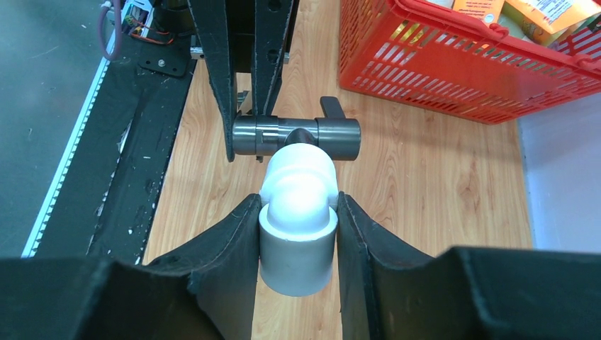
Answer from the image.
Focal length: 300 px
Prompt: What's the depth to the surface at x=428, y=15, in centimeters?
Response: 35.4

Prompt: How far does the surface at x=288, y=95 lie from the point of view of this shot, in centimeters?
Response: 53.8

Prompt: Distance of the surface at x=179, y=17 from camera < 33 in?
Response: Yep.

